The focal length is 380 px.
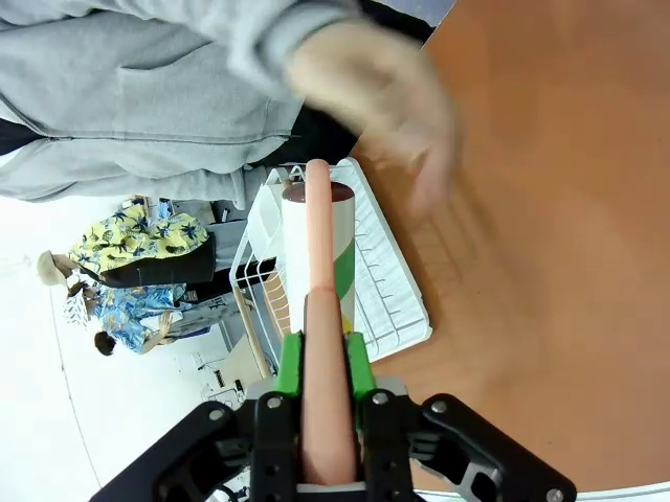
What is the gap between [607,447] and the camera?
1.009ft

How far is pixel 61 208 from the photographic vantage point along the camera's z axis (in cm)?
432.5

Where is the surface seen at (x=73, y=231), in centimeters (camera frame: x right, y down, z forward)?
(-371.0, -36.6, 452.6)

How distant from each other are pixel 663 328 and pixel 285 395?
345 millimetres

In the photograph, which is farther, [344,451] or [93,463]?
[93,463]

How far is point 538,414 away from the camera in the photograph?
1.295 ft

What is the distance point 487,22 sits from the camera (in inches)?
13.92

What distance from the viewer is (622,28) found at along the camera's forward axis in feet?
0.745

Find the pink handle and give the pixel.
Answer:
(319,263)

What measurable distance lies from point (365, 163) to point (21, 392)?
5.987m

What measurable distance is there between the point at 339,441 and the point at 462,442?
0.124 ft

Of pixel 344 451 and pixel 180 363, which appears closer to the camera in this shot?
pixel 344 451

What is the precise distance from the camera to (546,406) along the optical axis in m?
0.382

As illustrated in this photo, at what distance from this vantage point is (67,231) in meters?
4.490

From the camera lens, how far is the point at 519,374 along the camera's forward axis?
0.416 m

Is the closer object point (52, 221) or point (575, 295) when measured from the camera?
point (575, 295)

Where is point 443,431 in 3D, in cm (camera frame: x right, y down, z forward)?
(3.3, 5.4, 10.7)

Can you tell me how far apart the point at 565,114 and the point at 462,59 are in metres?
0.152
